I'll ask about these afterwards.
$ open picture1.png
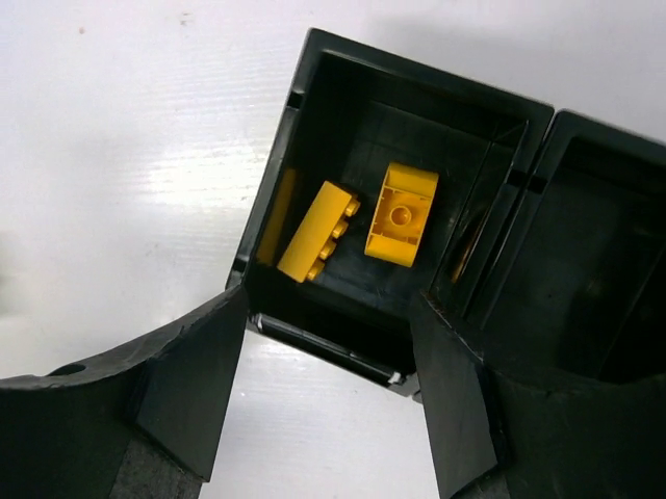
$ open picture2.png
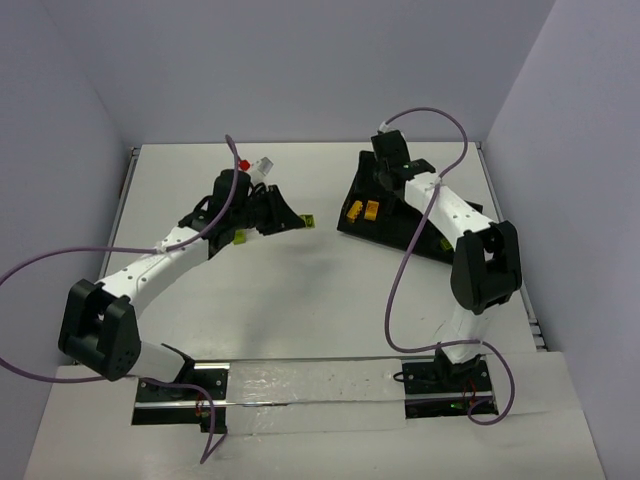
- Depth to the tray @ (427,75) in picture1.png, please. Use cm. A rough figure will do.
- around 19cm
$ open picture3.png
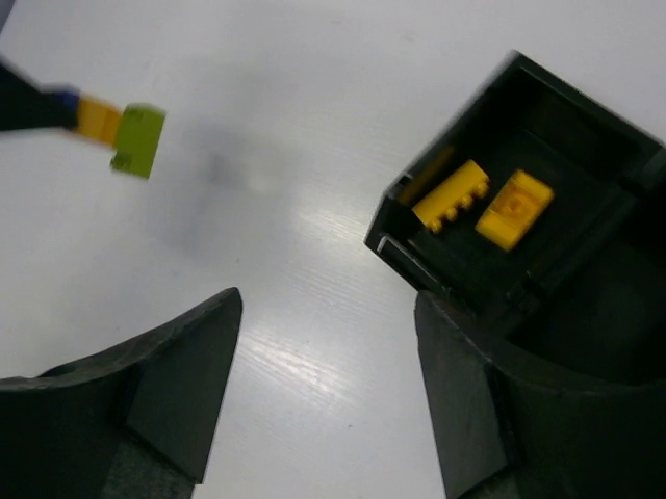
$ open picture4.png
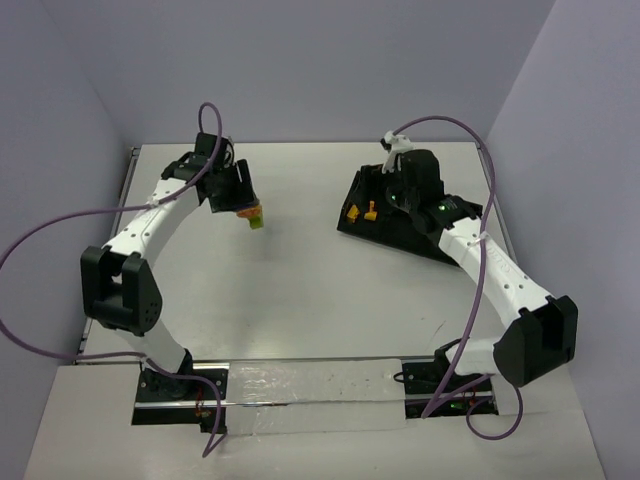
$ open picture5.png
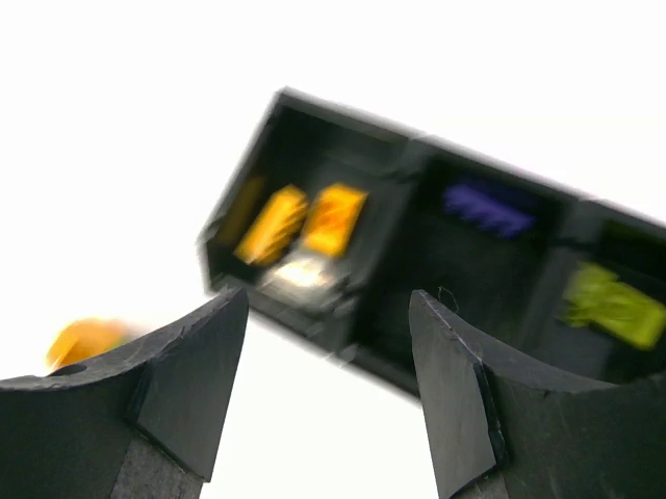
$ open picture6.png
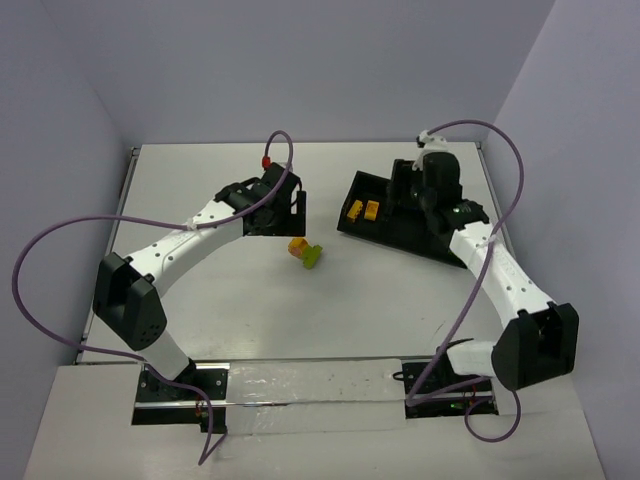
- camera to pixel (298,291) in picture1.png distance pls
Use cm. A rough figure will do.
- around 29cm
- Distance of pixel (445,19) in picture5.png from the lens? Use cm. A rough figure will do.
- around 39cm
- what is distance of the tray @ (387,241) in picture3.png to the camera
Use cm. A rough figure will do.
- around 33cm
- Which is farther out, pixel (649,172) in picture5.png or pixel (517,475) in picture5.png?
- pixel (649,172) in picture5.png
